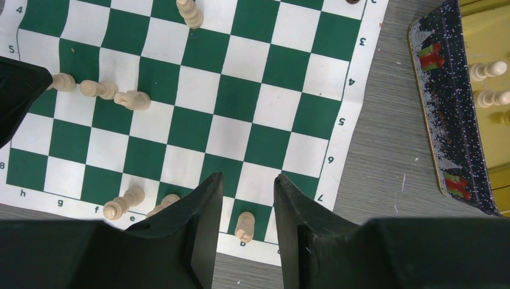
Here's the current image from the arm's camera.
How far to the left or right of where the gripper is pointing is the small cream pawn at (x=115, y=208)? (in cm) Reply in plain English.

Compared with the fingertips, the small cream pawn at (x=115, y=208) sits off to the side by 10.6 cm to the left.

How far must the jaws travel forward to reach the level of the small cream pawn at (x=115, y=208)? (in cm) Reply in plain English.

The approach depth from the fingertips to the small cream pawn at (x=115, y=208) is about 1.4 cm.

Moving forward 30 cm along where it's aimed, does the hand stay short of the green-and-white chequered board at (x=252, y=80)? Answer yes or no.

no

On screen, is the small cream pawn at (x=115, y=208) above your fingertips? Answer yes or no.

No.

